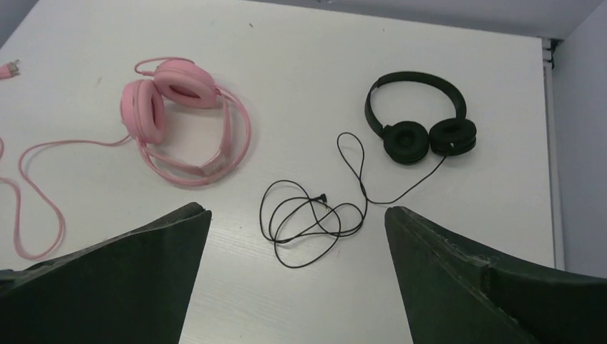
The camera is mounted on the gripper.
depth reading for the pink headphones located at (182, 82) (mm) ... 488
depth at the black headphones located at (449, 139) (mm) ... 461
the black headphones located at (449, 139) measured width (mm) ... 167
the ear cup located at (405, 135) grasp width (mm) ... 67
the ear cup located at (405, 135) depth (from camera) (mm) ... 494
